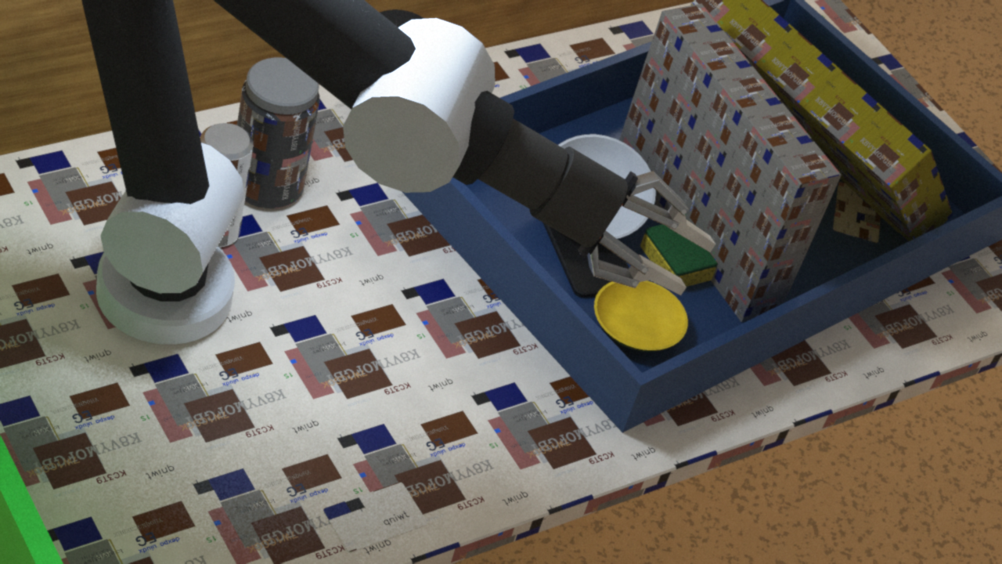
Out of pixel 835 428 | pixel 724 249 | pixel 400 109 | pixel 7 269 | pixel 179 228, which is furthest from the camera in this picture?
pixel 835 428

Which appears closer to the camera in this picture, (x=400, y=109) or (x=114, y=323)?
(x=400, y=109)

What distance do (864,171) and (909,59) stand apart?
5.681 feet

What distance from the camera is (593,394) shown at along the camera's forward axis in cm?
202.0

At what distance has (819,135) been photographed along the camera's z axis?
2225 mm

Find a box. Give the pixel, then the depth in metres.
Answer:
(729, 157), 2.093 metres

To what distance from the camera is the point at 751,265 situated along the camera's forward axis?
2100mm

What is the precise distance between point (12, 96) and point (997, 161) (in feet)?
6.712

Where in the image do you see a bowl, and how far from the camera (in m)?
[641,316], 2.112 m

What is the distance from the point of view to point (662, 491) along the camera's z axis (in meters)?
2.961

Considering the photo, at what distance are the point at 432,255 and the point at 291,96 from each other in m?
0.235

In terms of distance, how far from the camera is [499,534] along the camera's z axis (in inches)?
74.47

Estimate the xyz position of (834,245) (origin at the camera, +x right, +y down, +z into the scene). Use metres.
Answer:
(0.379, -0.041, 2.257)

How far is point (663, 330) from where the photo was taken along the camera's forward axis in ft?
6.900

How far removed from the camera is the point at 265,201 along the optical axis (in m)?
2.104

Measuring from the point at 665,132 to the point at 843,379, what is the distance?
13.12 inches

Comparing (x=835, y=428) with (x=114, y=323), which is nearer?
(x=114, y=323)

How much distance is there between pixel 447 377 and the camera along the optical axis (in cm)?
200.8

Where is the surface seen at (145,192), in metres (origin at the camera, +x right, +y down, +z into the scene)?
(-0.332, -0.084, 1.855)
